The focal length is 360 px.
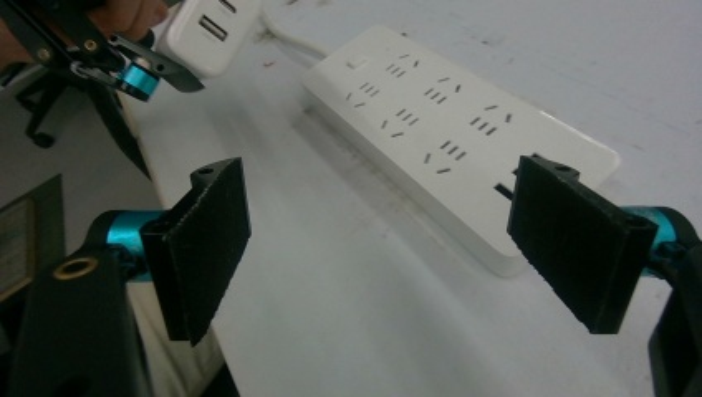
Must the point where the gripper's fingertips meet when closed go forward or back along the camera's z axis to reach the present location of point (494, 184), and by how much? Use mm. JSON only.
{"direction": "forward", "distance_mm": 85}

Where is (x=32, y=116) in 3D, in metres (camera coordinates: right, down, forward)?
(-1.645, -0.422, 1.848)

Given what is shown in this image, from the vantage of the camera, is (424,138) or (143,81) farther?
(424,138)

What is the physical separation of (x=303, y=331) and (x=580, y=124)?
0.728 ft

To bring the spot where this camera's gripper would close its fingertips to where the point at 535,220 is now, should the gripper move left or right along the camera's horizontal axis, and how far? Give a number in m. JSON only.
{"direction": "right", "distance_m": 0.043}

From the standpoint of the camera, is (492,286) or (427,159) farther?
(427,159)

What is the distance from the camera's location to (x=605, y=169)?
18.5 centimetres

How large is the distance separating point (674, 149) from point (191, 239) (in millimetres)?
266

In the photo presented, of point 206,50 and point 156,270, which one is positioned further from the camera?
point 206,50

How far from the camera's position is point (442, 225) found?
0.220m

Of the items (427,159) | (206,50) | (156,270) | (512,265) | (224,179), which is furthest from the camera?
(427,159)

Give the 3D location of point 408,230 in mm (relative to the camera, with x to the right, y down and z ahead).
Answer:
(37, 21, 229)

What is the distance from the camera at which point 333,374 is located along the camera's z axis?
7.68 inches

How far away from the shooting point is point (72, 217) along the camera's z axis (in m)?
1.447

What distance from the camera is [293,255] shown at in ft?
0.790

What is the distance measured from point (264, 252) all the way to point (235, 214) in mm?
148

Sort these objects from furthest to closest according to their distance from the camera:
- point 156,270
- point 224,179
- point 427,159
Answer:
point 427,159
point 224,179
point 156,270

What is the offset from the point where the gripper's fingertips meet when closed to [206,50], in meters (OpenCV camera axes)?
(-0.073, -0.072, 0.047)

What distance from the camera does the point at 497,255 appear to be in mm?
183

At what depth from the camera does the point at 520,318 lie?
0.610 feet

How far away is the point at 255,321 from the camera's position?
223 millimetres

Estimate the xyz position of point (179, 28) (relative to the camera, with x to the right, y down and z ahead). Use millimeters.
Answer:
(-74, -73, 154)

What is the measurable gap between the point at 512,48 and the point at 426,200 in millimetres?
167

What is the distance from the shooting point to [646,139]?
220mm

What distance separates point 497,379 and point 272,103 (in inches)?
10.92

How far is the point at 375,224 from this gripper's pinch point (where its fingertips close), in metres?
0.126
